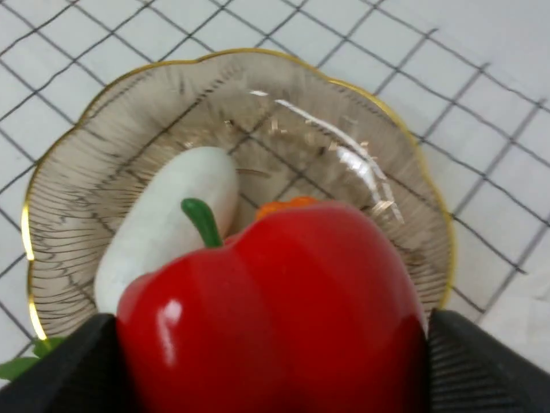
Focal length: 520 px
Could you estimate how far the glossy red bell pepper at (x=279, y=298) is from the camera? The glossy red bell pepper at (x=279, y=298) sits about 98 mm away.
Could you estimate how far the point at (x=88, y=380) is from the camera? The point at (x=88, y=380) sits about 90 mm away.
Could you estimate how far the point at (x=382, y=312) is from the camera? The point at (x=382, y=312) sits about 104 mm away.
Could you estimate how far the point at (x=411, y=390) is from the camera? The point at (x=411, y=390) sits about 107 mm away.
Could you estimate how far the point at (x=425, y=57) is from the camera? The point at (x=425, y=57) sits about 375 mm away.
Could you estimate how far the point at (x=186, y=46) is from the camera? The point at (x=186, y=46) sits about 358 mm away.
